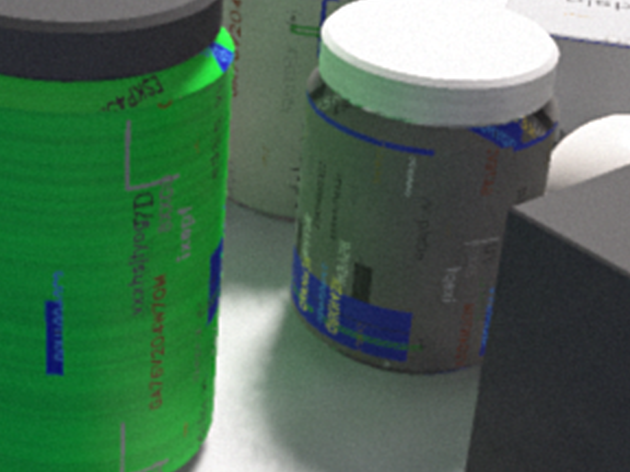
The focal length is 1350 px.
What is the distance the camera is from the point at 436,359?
1.379ft

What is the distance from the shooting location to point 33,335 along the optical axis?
33.0cm

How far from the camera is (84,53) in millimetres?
297

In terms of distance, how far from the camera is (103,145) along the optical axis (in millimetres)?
306

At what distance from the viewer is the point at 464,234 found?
39.9cm

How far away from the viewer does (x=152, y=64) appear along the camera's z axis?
30.6cm

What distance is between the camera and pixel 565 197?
1.097 ft

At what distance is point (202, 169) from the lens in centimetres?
33.0

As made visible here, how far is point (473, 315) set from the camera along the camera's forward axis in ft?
1.365
